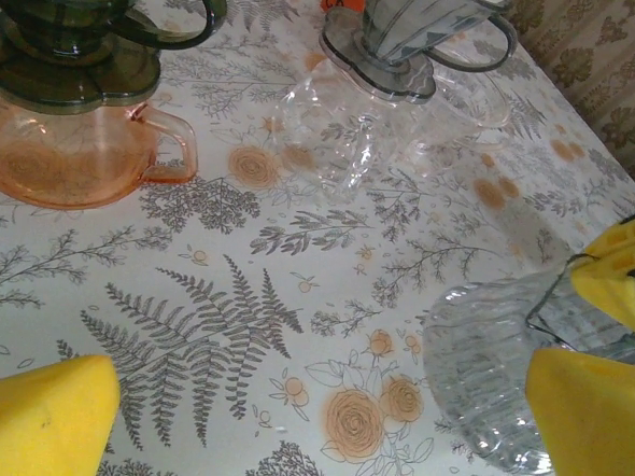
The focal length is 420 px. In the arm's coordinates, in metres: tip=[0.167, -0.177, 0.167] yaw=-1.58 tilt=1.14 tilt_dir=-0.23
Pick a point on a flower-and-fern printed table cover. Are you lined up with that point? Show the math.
Flower-and-fern printed table cover: pixel (251, 309)
Going straight down, the gripper lands at: (188, 457)
Offset right in the picture ≈ 0.025 m
Offset up in the picture ≈ 0.084 m
Picture right, in the arm's axes = (cos(yaw), sin(yaw)) = (cos(-1.58), sin(-1.58)) = (-0.009, -1.000)
Picture up, in the arm's axes = (-sin(yaw), cos(yaw)) = (1.000, -0.009)
Move = offset right × picture right + offset up × picture up = 0.025 × (-0.009, -1.000) + 0.084 × (1.000, -0.009) = (0.084, -0.026) m
New position = tip + move = (0.167, -0.177) + (0.084, -0.026) = (0.251, -0.203) m
Length of the move = √(0.084² + (-0.026)²) = 0.088 m
Lined up (within 0.02 m)? 0.088 ≥ 0.02, so no
